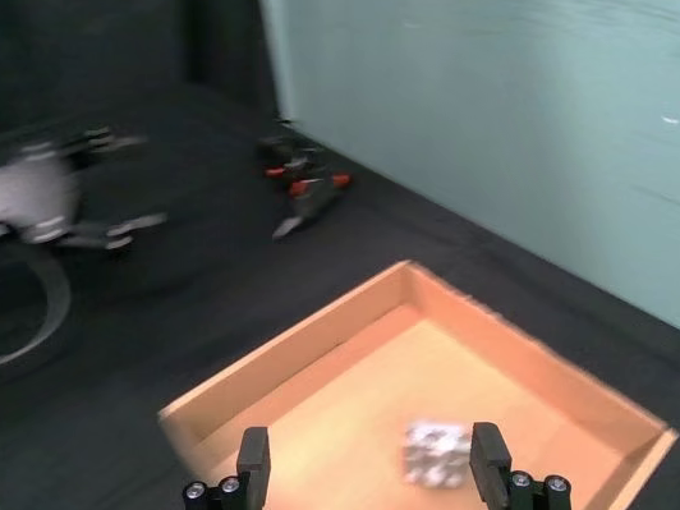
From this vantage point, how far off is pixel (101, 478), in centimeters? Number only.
29.4

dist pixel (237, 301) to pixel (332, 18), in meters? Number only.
0.687

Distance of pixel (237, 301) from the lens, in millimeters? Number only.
412

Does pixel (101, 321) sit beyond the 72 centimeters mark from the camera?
No

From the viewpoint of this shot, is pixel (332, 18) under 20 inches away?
No

